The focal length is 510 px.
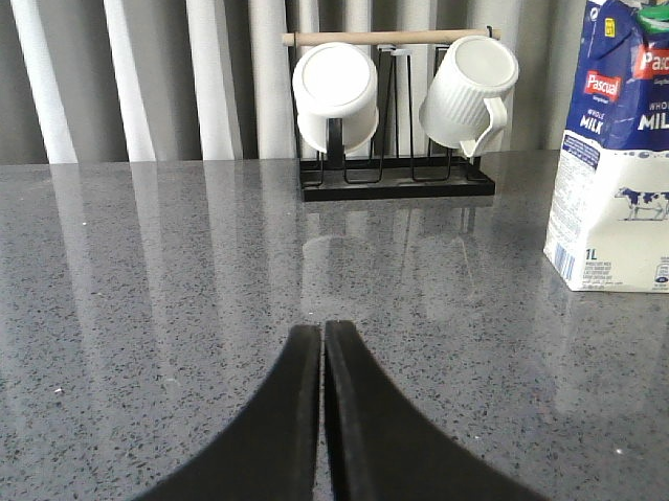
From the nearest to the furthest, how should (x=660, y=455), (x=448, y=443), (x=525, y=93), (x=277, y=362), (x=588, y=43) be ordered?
(x=448, y=443), (x=277, y=362), (x=660, y=455), (x=588, y=43), (x=525, y=93)

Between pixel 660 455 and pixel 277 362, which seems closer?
pixel 277 362

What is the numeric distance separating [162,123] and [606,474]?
0.679 m

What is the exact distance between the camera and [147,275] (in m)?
0.423

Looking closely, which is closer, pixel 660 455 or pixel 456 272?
pixel 660 455

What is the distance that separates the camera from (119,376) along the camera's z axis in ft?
1.011

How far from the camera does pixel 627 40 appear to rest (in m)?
0.319

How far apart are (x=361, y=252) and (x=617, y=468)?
25.6cm

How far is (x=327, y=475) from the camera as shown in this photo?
24.2cm

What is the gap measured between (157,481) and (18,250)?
13.00 inches

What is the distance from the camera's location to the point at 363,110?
0.512 m

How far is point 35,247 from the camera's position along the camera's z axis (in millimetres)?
479

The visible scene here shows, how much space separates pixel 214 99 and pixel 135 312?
429mm

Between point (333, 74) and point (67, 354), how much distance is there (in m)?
0.344

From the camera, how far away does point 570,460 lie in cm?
24.7

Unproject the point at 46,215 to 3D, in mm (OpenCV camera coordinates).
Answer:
(-308, -37, 552)

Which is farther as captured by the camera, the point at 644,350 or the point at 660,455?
the point at 644,350

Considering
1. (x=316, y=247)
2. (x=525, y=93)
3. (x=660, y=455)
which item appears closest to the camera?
(x=660, y=455)

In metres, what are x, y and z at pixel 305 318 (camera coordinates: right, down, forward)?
(-0.020, 0.047, 0.358)

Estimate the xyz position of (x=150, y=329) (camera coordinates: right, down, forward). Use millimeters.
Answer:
(-124, 53, 350)

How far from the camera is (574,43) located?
717 mm

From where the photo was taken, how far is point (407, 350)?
12.75 inches

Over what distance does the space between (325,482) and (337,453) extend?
172 mm
